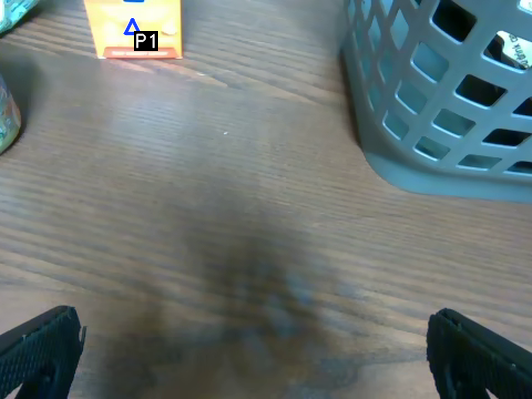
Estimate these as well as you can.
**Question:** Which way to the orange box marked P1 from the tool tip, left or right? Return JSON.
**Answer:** {"estimate": "left"}

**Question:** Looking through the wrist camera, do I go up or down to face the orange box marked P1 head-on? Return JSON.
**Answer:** {"estimate": "up"}

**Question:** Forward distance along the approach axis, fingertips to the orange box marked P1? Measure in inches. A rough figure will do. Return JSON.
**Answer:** {"estimate_in": 9}

